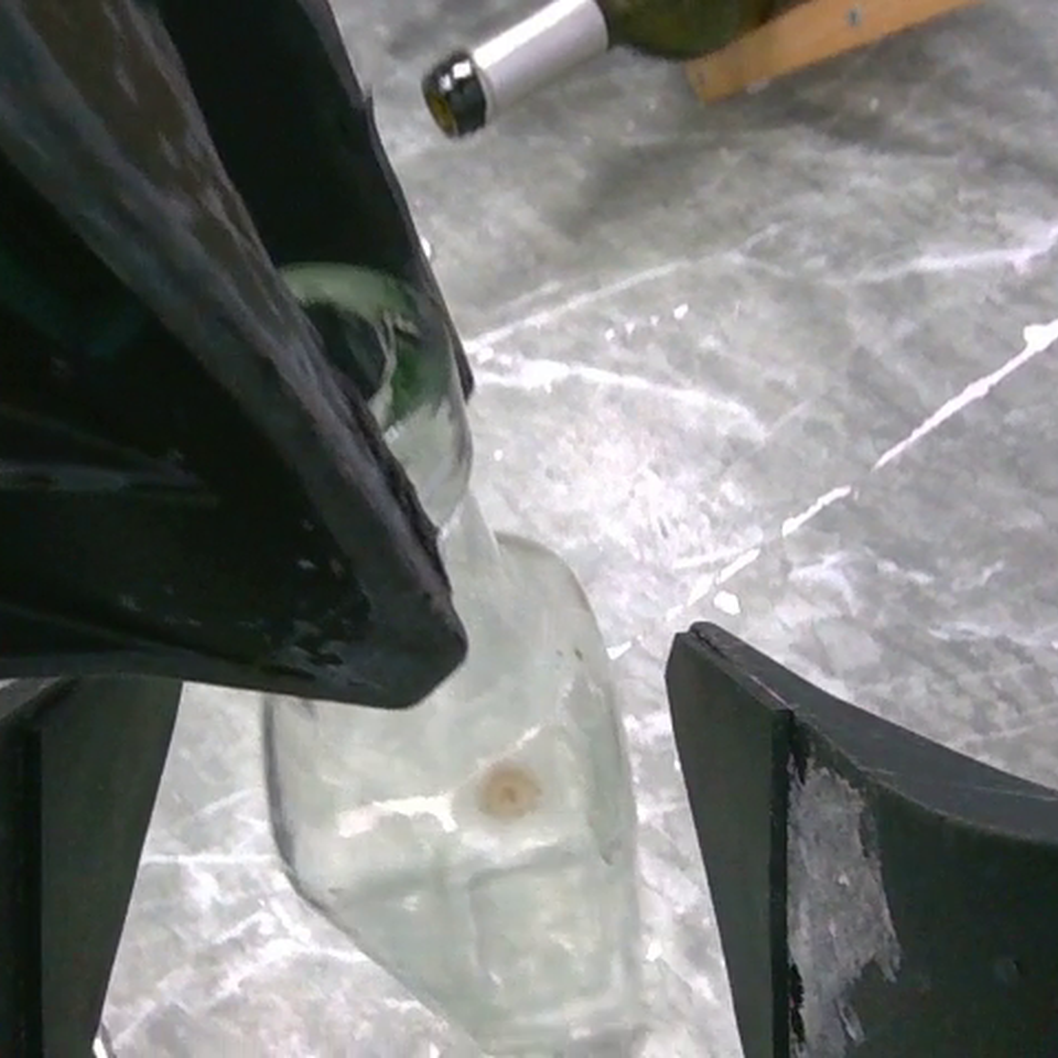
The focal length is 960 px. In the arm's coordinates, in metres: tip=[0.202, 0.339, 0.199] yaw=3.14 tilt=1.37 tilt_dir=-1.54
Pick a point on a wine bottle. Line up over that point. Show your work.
Wine bottle: at (492, 76)
Going straight down, the gripper lands at: (546, 850)
Error right in the image ~ 0.002 m
Error up in the image ~ 0.256 m
Image right, in the arm's axes = (cos(yaw), sin(yaw)) = (cos(3.14), sin(3.14)) = (-1.000, 0.002)
Image up, in the arm's axes = (-sin(yaw), cos(yaw)) = (-0.002, -1.000)
Move = error right * image right + error up * image up = 0.002 * (-1.000, 0.002) + 0.256 * (-0.002, -1.000) = (-0.003, -0.256) m
Goal = tip + move = (0.202, 0.339) + (-0.003, -0.256) = (0.199, 0.083) m
Length of the move = sqrt((-0.003)**2 + (-0.256)**2) = 0.256 m
Lined up to begin with (within 0.02 m)? 0.256 >= 0.02, so no
